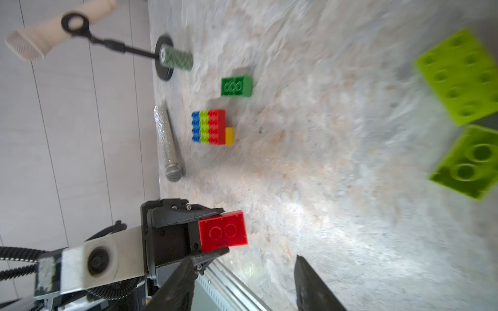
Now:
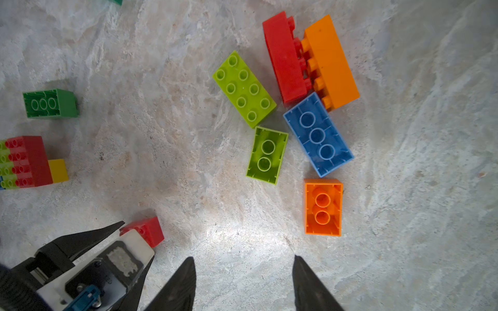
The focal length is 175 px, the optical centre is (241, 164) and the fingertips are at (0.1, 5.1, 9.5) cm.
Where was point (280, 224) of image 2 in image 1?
[457, 247]
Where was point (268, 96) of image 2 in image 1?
out of view
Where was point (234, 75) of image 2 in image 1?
[455, 59]
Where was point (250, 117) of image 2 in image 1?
[463, 112]
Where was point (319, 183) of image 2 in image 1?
out of view
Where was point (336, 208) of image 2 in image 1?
out of view
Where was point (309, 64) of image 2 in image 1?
out of view
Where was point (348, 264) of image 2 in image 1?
out of view
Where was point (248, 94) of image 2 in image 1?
[469, 84]
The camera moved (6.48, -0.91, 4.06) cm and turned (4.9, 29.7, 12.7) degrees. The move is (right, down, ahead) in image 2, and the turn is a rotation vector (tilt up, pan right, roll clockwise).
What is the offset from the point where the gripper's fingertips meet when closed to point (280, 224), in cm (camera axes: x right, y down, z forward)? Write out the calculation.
Same point in image 1: (457, 247)
Lens distortion: small
With the camera's turn undone = (457, 247) rotated by (-4.9, -29.7, -12.7) degrees = (321, 208)
Disparity in x = 321 − 280 = 41 px
Pixels from centre = 321 − 241 = 80 px
Depth = (focal length × move right − pixels from centre × move ahead) ÷ disparity = (175 × 6.48 − 80 × 4.06) ÷ 41 = (1134 − 324.8) ÷ 41 = 809.2 ÷ 41 = 19.7 cm
Right of the camera ≈ 4.4 cm
Down from the camera ≈ 6.3 cm
Offset = (right, down, depth) − fingertips = (4.4, 6.3, 19.7) − (0.1, 5.1, 9.5) = (4.3, 1.2, 10.2) cm
Between the fingers? no
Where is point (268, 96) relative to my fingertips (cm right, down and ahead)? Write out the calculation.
Same point in image 1: out of view, so can't triangulate
Depth by eye ≈ 16.3 cm
Right of the camera ≈ 2.5 cm
Down from the camera ≈ -5.9 cm
Offset = (right, down, depth) − fingertips = (2.5, -5.9, 16.3) − (0.1, 5.1, 9.5) = (2.4, -11.0, 6.8) cm
Between the fingers? no
